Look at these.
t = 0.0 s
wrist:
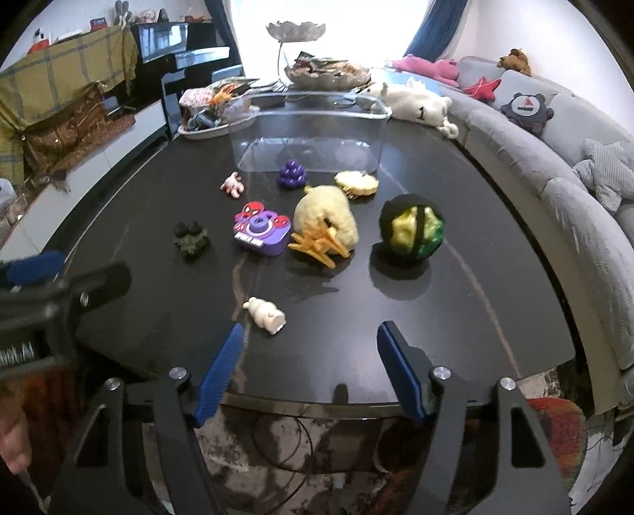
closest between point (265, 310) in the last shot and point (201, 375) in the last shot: point (201, 375) in the last shot
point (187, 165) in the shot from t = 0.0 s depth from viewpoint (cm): 37.9
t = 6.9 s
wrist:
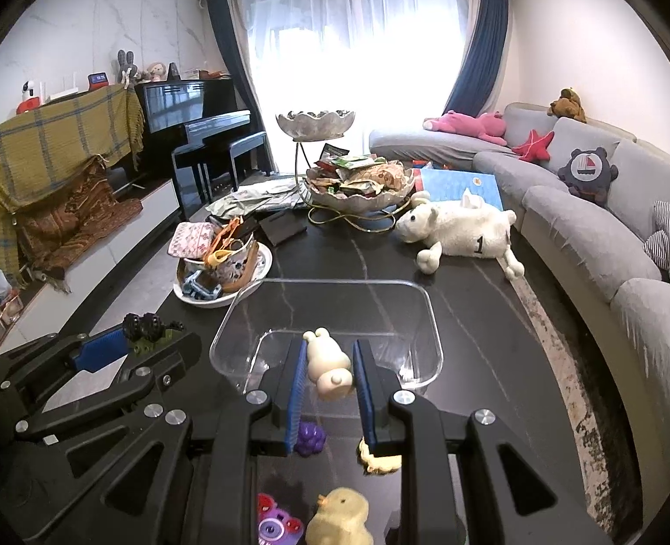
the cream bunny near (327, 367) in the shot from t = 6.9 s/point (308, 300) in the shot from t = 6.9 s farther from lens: point (308, 300) in the shot from t = 6.9 s
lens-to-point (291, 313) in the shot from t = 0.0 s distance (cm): 19.5
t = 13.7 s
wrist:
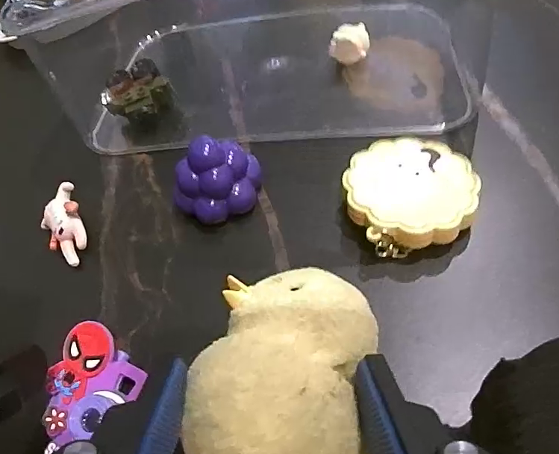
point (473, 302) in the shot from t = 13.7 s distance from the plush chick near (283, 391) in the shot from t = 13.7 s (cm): 9.5
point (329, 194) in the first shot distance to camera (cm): 22.0
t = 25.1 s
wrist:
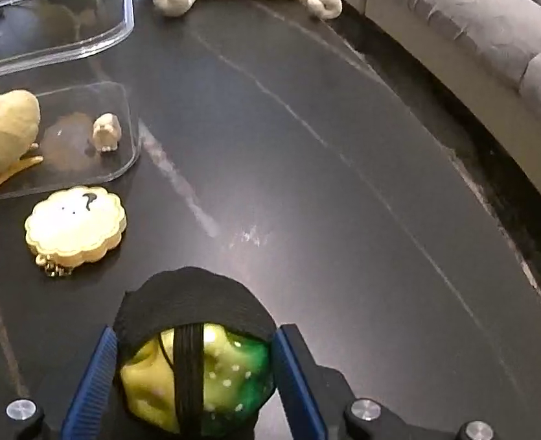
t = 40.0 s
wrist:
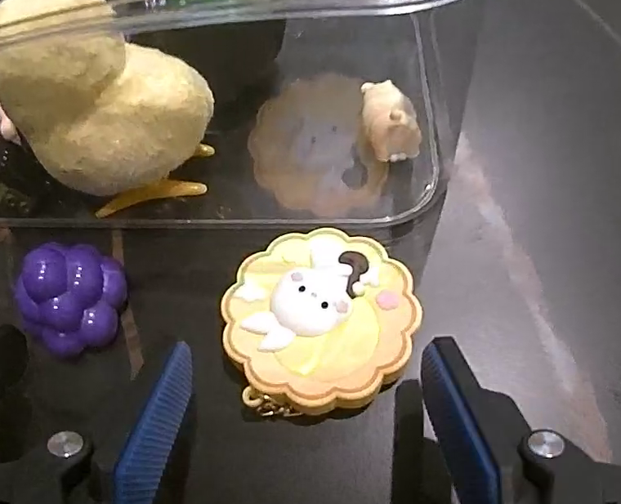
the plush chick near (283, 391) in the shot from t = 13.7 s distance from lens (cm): 9.9
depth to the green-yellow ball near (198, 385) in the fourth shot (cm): 11.2
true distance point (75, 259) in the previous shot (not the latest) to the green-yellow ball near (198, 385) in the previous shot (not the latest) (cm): 10.9
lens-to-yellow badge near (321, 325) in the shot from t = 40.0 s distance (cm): 13.8
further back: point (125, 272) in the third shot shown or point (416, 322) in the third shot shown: point (125, 272) in the third shot shown
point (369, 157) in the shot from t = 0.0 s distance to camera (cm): 32.2
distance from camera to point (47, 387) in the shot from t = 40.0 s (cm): 15.3
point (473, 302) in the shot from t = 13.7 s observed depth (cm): 16.0
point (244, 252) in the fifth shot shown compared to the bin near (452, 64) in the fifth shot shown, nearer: bin near (452, 64) in the fifth shot shown
